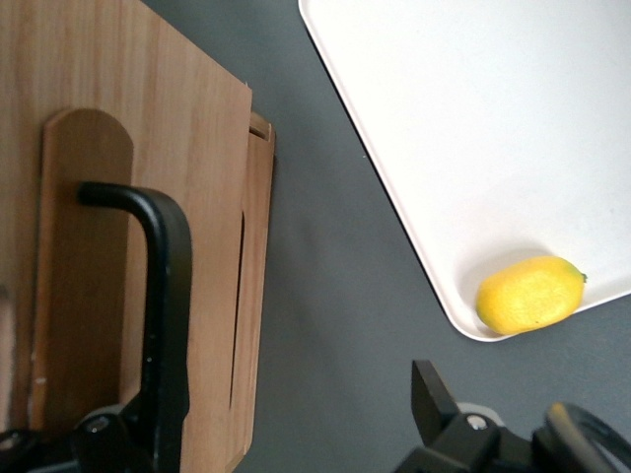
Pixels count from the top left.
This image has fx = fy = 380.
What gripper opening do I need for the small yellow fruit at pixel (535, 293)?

About 51 millimeters across.

